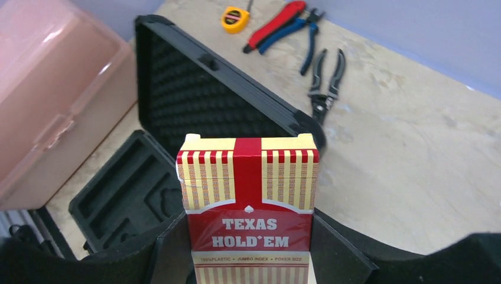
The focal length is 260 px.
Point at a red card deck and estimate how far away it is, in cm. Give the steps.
Position in the image: (247, 177)
Endpoints: (185, 208), (313, 208)
Size in pixels = 313 - 185 = 128 px
True size ~ 6.4 cm
Depth = focal length * true size / size in pixels = 260 * 6.4 / 128 = 13.0 cm
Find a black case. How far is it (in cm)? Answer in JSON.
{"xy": [201, 97], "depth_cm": 37.1}
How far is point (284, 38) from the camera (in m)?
0.54
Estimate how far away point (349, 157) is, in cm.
43.5
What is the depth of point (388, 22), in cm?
43.6
